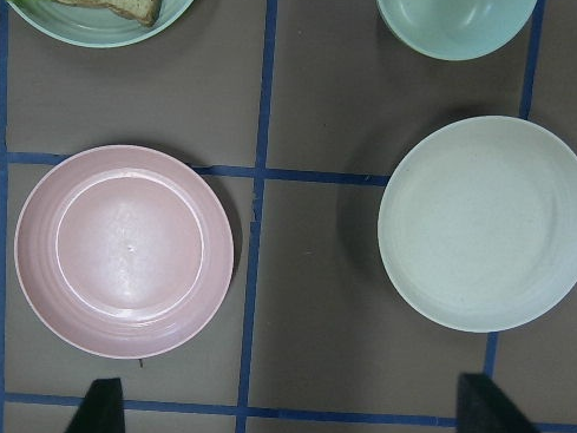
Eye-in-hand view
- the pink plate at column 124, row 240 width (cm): 20
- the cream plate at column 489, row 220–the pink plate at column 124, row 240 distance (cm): 35
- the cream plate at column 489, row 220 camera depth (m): 0.52
